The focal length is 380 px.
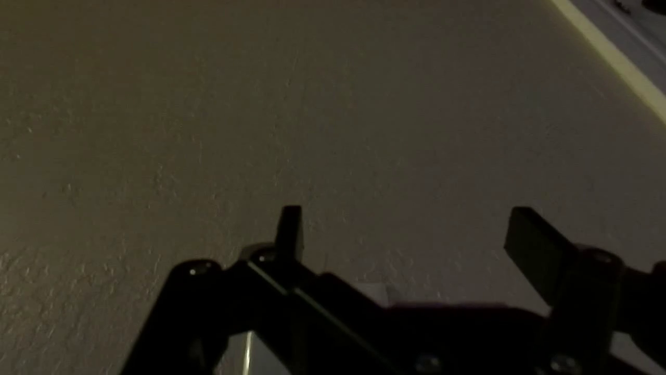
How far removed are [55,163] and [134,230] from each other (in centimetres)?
11.0

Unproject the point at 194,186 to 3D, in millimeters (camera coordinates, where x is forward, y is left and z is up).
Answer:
(288, 106, 2)

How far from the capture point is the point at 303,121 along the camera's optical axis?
336 mm

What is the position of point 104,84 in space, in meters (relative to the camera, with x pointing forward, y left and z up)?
(0.381, 0.230, 0.104)

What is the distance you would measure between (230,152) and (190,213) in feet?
0.211

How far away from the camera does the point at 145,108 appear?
13.92 inches

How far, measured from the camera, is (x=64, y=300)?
0.229 m

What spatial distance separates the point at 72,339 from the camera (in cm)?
21.4

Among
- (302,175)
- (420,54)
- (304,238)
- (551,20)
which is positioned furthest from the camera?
(551,20)

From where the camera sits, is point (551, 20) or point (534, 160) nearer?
point (534, 160)

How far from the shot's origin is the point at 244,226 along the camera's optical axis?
26.3 cm

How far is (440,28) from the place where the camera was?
44.4cm

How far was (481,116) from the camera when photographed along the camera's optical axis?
1.107ft

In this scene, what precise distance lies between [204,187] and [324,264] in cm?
11.3

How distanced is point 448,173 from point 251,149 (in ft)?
0.520

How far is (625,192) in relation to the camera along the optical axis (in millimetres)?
279

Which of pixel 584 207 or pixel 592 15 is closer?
pixel 584 207

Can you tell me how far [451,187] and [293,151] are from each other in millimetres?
128

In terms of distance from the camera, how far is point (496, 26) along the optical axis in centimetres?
44.9

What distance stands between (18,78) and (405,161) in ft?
1.308

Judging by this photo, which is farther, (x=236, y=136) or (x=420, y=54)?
(x=420, y=54)

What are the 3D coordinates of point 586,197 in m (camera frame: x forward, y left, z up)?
(0.276, -0.181, -0.006)

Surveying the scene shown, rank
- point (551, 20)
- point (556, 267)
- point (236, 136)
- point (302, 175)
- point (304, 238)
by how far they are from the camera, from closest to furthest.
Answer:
1. point (556, 267)
2. point (304, 238)
3. point (302, 175)
4. point (236, 136)
5. point (551, 20)
